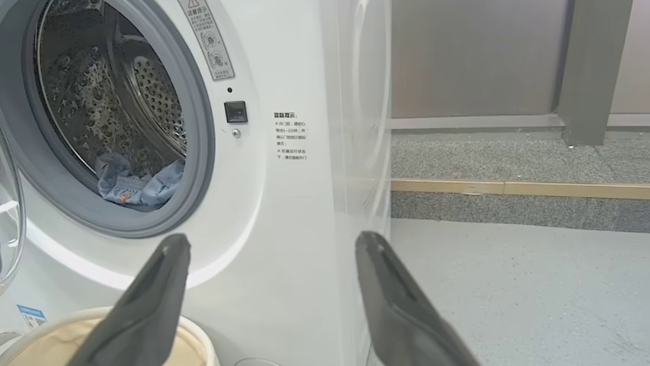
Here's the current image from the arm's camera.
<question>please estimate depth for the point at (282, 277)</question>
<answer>approximately 18.7 inches</answer>
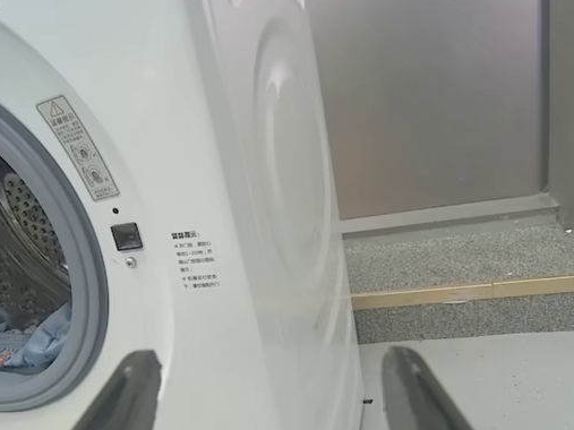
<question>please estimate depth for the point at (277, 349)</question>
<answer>approximately 18.9 inches</answer>
